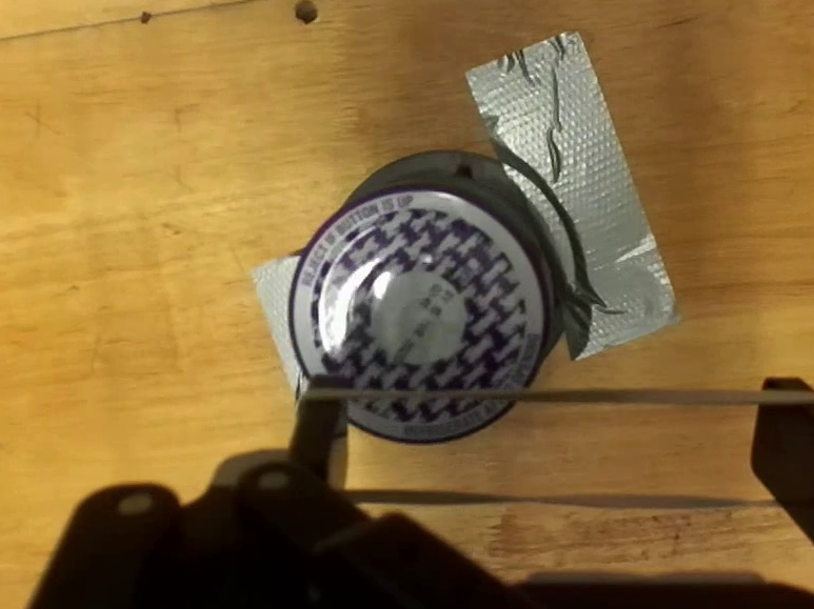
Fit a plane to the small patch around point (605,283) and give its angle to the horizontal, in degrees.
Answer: 2 deg.
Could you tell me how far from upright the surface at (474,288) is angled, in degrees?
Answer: 83 deg.
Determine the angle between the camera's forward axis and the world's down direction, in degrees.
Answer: 9 deg.
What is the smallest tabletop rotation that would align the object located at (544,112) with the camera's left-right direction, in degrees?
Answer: 69 deg.
